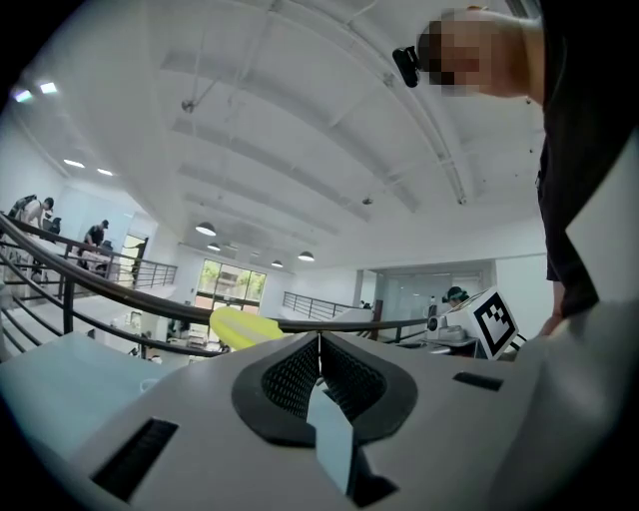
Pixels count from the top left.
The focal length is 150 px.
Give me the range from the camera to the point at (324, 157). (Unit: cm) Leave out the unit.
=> 265.4
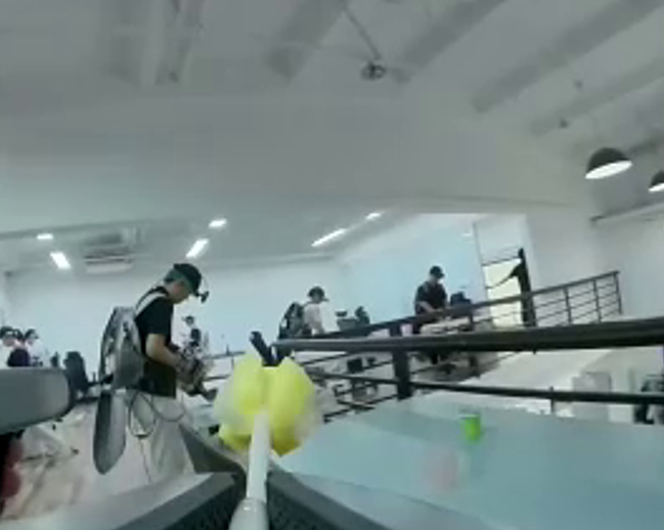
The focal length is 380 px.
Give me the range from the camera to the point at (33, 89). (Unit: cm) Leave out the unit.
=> 236.8
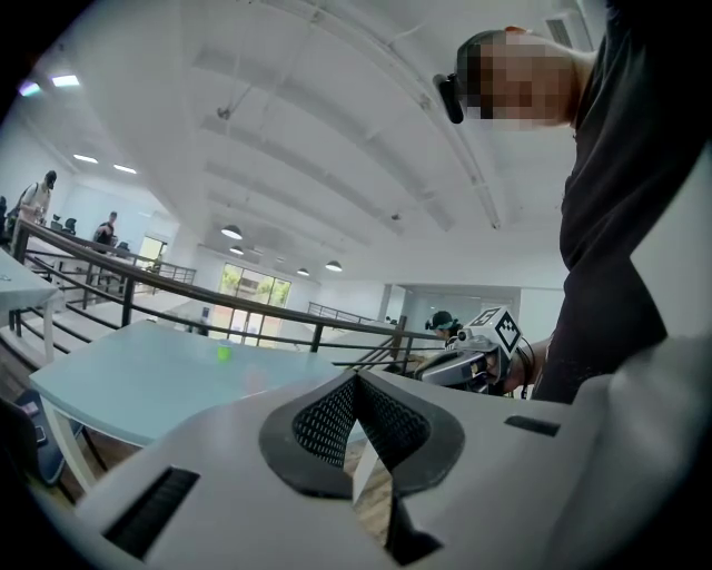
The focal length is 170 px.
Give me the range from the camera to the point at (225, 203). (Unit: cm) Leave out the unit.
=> 419.7
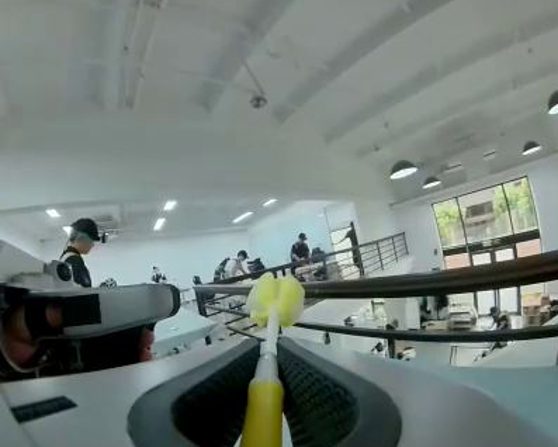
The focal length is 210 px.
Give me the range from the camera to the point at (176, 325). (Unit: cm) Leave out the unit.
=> 159.1
